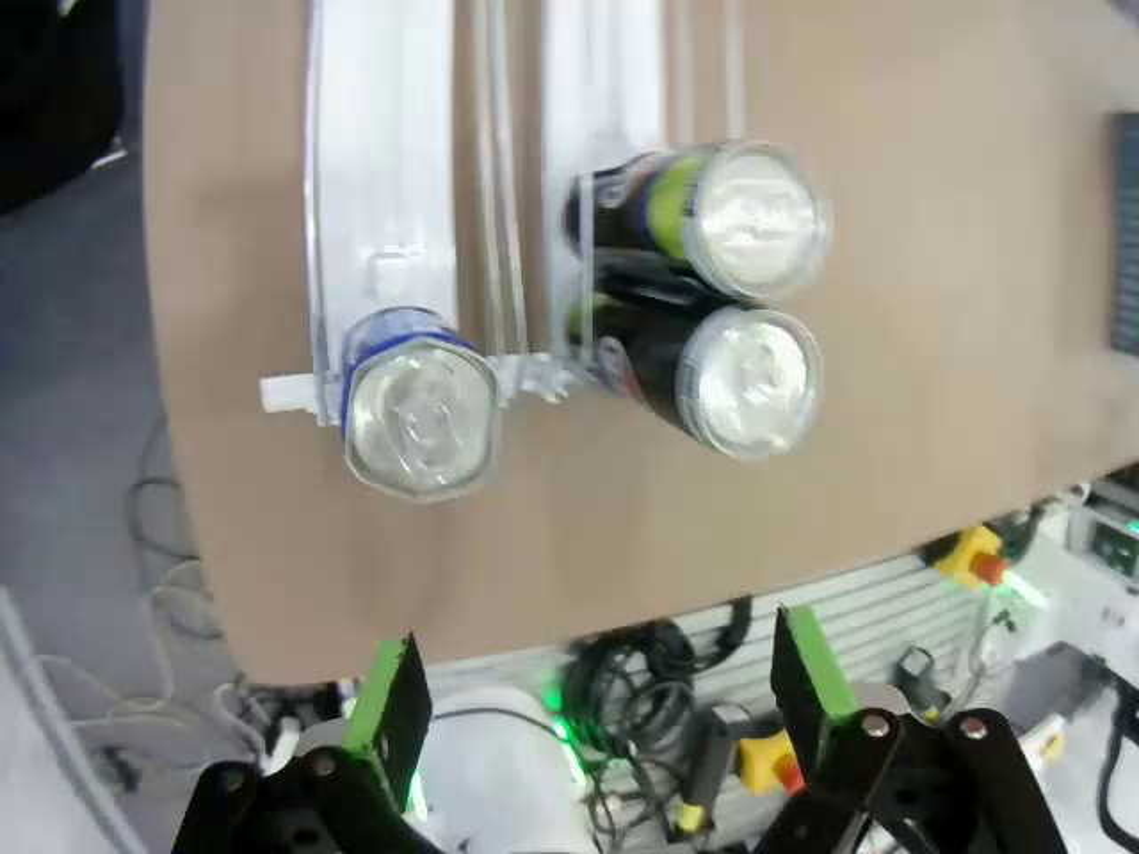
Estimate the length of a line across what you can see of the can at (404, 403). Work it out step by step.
Real span ≈ 4.7 cm
Edge pixels: (342, 403), (497, 403)
Span in pixels = 497 - 342 = 155 px
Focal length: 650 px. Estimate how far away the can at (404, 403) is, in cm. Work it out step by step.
Distance from the camera = focal length * real span / span in pixels = 650 * 4.7 / 155 = 19.7 cm
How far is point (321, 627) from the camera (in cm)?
35.1
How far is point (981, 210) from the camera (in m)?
0.431
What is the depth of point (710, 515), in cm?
41.9
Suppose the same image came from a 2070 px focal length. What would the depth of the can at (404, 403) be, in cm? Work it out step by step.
Distance from the camera = focal length * real span / span in pixels = 2070 * 4.7 / 155 = 62.8 cm
